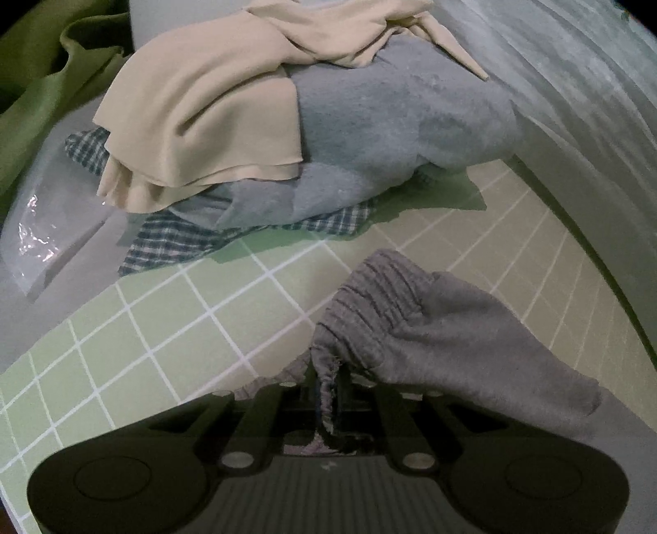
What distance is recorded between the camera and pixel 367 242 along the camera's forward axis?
22.8cm

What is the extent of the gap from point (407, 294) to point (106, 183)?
21.0 cm

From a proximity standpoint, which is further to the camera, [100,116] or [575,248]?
[575,248]

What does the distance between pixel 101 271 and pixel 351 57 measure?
0.806ft

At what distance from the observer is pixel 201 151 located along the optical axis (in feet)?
0.521

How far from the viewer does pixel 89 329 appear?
16.1cm

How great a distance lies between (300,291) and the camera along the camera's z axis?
20.0 centimetres

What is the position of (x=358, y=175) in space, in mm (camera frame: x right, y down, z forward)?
(21, -86, 200)

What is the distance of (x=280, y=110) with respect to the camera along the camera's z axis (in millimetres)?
158

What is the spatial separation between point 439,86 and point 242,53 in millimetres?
144

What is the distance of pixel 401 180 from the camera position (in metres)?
0.207

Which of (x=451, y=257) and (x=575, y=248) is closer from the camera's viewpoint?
(x=451, y=257)

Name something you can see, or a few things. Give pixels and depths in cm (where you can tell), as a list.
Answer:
- pale green cutting mat (173,329): 17.3 cm
- clear plastic sheet (37,234)

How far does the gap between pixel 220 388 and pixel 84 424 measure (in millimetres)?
98

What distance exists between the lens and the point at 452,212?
0.866 ft

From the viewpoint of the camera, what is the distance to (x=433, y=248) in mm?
237

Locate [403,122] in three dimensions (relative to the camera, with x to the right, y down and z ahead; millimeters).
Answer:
(52, -122, 183)

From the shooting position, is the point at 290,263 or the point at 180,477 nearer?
the point at 180,477
